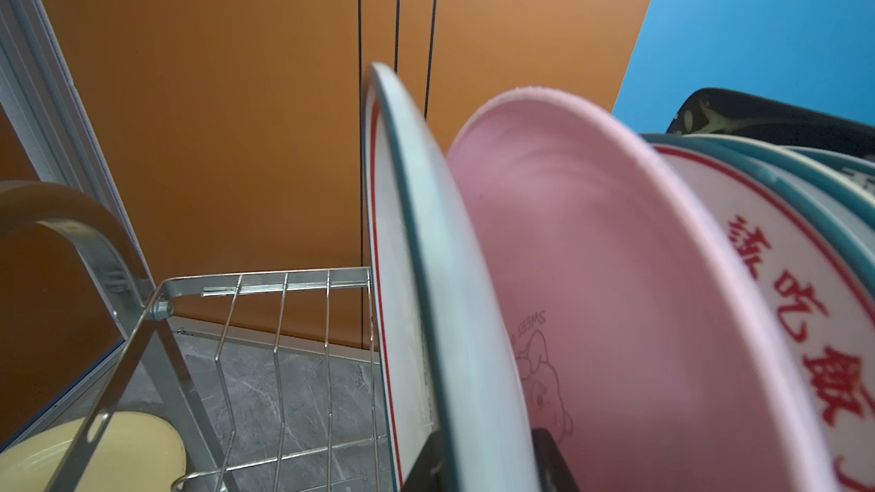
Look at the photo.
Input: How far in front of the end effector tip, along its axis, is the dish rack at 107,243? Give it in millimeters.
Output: 73 mm
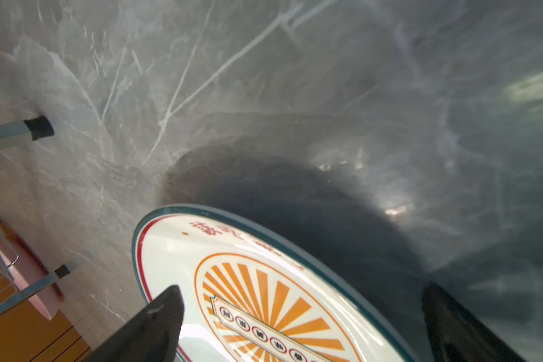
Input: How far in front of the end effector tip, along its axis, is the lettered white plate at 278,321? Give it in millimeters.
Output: 23 mm
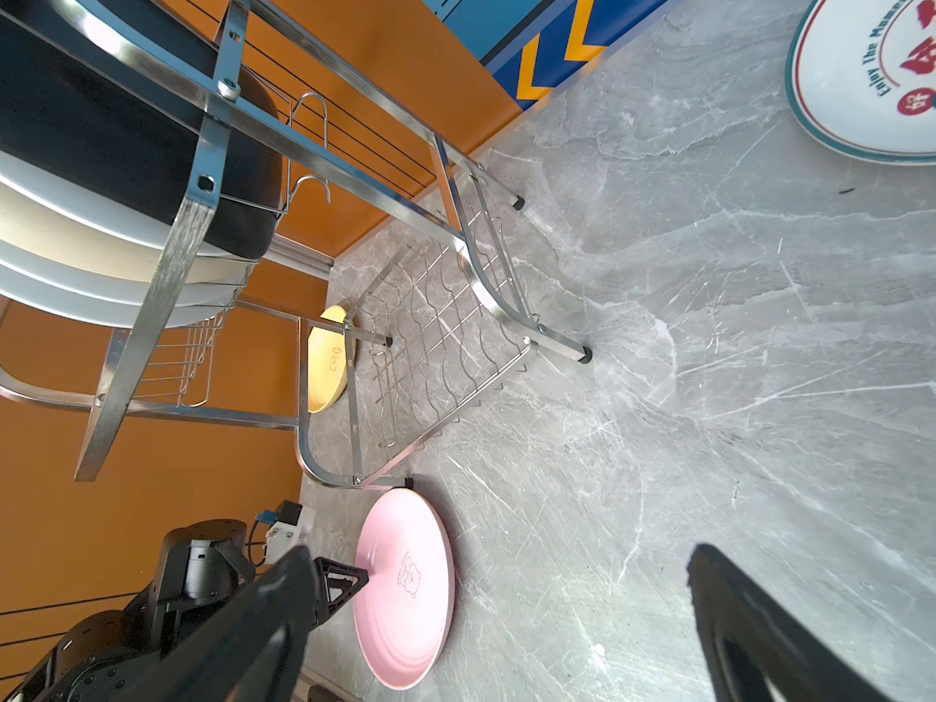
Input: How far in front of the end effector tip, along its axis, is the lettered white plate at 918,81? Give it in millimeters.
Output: 252 mm
